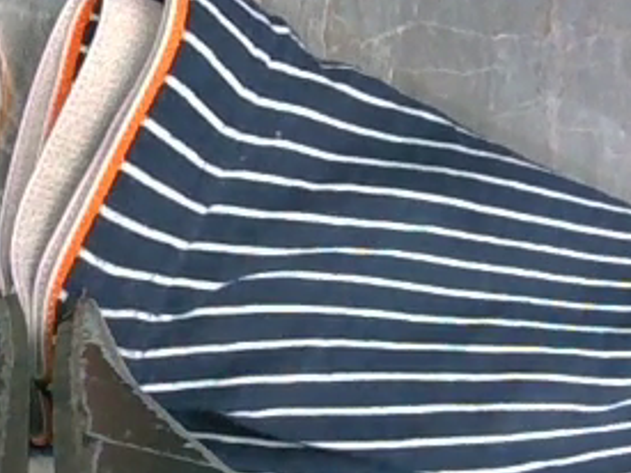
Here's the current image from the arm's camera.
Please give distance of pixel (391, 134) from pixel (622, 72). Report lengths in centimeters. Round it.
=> Best guess: 10 cm.
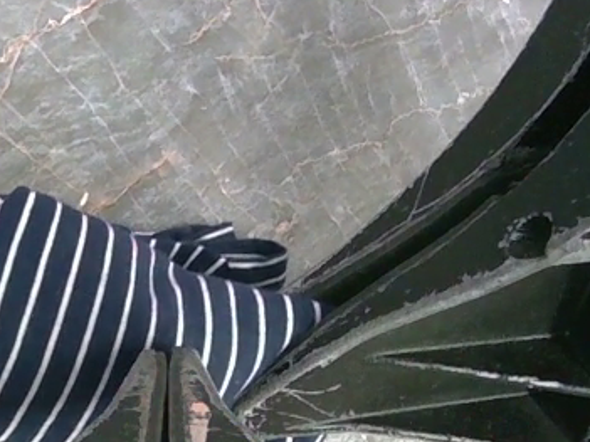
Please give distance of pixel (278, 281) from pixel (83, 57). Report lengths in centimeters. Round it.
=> Best guess: 8 cm.
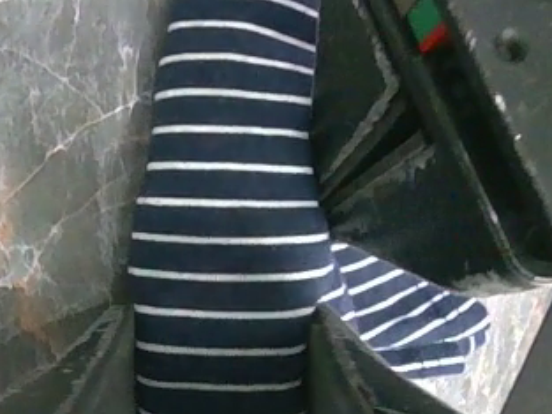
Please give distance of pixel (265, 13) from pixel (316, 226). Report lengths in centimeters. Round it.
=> Best guess: 4 cm.
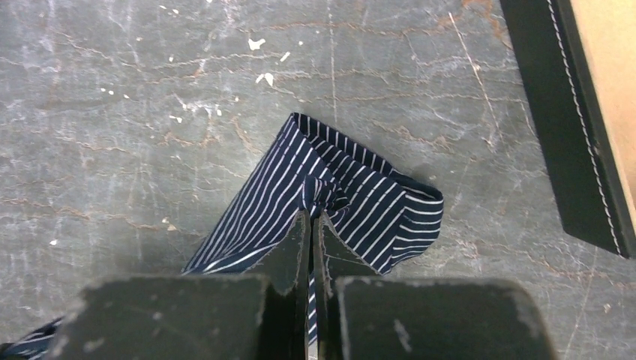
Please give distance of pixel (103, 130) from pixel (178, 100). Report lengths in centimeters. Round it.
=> Best guess: 7 cm.
